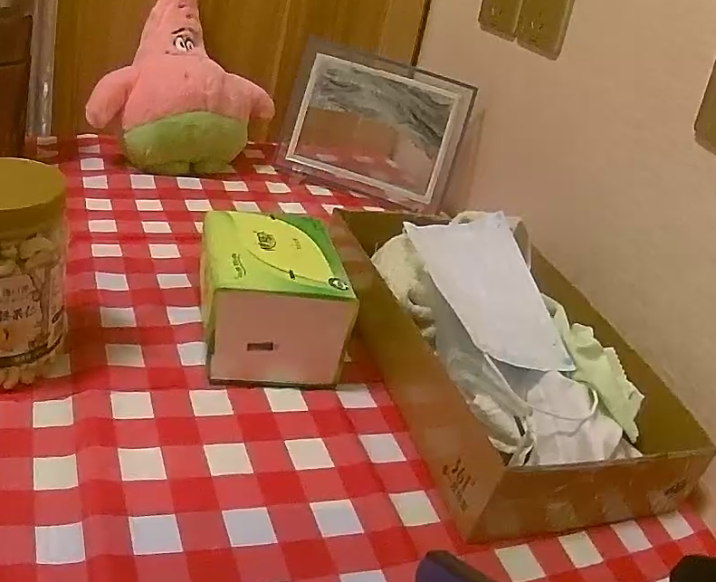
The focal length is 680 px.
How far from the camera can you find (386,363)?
0.520 meters

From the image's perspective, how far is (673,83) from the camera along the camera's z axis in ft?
1.808

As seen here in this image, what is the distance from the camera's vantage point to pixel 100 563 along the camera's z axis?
31.8 cm

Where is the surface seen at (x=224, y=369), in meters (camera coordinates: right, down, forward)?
(-0.094, 0.055, 0.470)

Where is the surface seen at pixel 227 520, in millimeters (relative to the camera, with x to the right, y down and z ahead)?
(-73, 132, 369)

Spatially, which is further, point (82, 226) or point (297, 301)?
point (82, 226)

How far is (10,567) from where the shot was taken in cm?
29.8

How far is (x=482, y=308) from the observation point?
0.508 meters

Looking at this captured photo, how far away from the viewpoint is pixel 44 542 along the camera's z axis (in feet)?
1.049

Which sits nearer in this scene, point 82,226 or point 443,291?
point 443,291

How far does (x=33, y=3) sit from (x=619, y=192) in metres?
1.488

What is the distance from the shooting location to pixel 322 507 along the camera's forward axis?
0.399 metres

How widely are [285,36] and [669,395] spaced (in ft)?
2.209

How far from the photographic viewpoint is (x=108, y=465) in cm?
38.1

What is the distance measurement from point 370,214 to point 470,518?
33.6cm

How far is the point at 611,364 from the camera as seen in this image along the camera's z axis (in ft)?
1.638

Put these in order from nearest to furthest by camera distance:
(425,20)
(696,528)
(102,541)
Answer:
(102,541) < (696,528) < (425,20)

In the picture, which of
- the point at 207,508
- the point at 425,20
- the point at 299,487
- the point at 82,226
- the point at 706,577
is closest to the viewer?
the point at 706,577

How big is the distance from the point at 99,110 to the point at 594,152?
1.776ft

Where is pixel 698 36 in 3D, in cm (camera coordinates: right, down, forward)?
(31.3, -23.1, 51.8)

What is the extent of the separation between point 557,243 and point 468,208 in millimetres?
183

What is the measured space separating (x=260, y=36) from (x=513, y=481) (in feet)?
2.343

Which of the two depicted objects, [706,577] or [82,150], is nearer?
[706,577]
